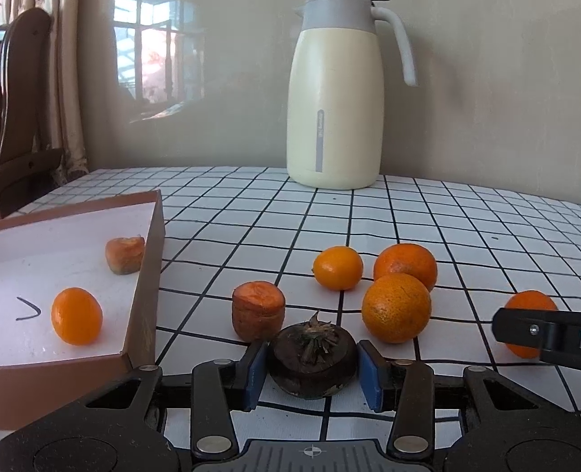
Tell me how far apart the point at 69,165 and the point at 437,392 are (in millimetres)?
772

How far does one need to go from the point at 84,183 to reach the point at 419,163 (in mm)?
588

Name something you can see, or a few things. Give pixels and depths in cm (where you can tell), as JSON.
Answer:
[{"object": "dark brown fruit", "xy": [313, 363], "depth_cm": 12.6}, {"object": "carrot chunk", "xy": [258, 309], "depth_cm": 17.1}, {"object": "cream thermos jug", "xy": [336, 91], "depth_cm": 38.3}, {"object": "small orange fruit", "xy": [76, 316], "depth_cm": 16.0}, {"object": "brown box", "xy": [143, 293]}]

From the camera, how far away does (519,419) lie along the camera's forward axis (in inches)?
2.15

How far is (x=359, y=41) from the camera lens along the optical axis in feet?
1.19

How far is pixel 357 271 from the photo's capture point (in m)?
0.22

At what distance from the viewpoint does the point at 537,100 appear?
42.8 centimetres

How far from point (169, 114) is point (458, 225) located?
526 millimetres

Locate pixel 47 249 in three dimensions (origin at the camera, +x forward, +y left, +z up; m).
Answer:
(0.267, 0.240, -0.006)

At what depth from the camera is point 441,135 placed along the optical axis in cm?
49.8

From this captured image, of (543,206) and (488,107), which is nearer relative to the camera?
(543,206)

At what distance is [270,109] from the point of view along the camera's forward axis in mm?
542

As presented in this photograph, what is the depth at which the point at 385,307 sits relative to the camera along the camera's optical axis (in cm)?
16.5

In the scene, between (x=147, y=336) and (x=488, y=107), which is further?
(x=488, y=107)

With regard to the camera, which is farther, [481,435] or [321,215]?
[321,215]

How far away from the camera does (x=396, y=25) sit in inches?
13.70

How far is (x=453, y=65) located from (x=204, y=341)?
531 millimetres

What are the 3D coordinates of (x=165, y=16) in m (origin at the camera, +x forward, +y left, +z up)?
(0.502, 0.240, 0.418)
